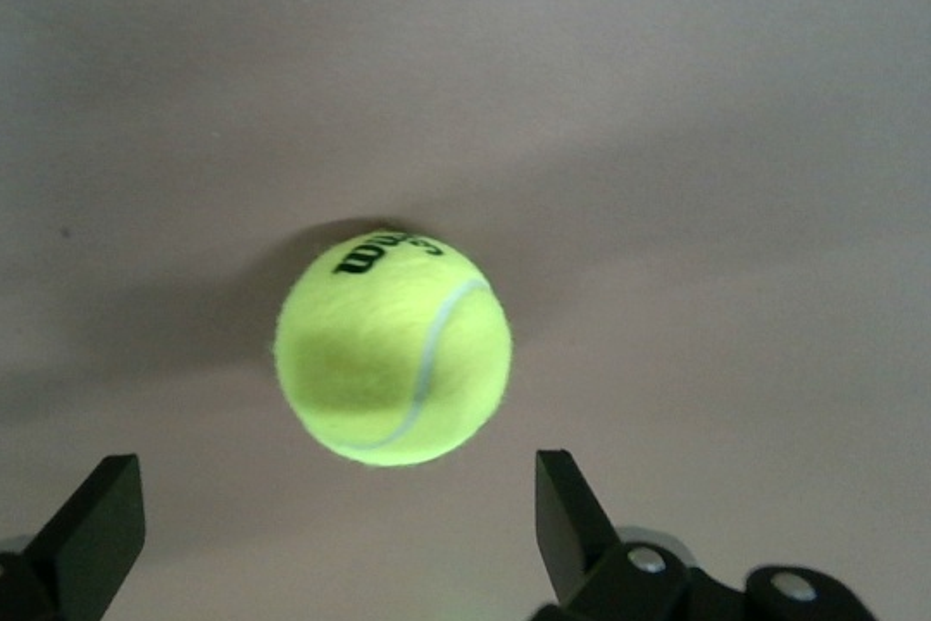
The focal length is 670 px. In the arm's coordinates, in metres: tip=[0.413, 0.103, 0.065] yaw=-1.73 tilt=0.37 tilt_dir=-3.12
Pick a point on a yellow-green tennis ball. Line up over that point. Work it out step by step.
Yellow-green tennis ball: pixel (392, 347)
Spot straight below the gripper: (338, 416)
Gap right in the picture: about 0.015 m
Gap up in the picture: about 0.019 m
Picture right, in the arm's axes = (cos(yaw), sin(yaw)) = (cos(-1.73), sin(-1.73)) = (-0.159, -0.987)
Picture up, in the arm's axes = (-sin(yaw), cos(yaw)) = (0.987, -0.159)
Move = gap right * picture right + gap up * picture up = 0.015 * (-0.159, -0.987) + 0.019 * (0.987, -0.159) = (0.016, -0.018) m
New position = tip + move = (0.413, 0.103) + (0.016, -0.018) = (0.429, 0.085) m
Length of the move = sqrt(0.016^2 + (-0.018)^2) = 0.024 m
Already lined up (within 0.02 m)? 0.024 >= 0.02, so no
